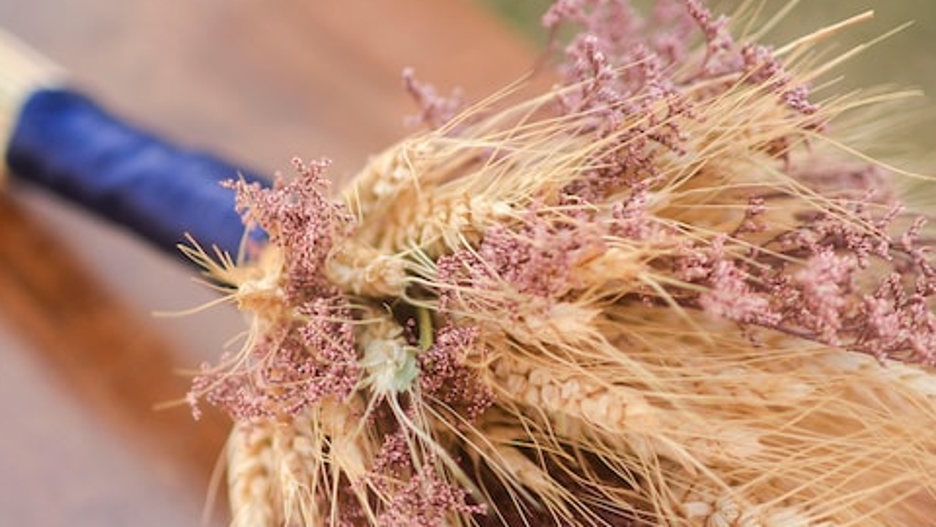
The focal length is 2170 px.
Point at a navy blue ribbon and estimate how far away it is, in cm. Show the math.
Location: (127, 172)
Edge pixels: (16, 123), (262, 237)
Size in pixels = sqrt((262 - 16)**2 + (237 - 123)**2) = 271 px
True size ~ 8.5 cm
Distance from the camera = focal length * true size / size in pixels = 2170 * 8.5 / 271 = 68.1 cm
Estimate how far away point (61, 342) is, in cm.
68.5
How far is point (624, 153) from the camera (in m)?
0.52
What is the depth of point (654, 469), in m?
0.52
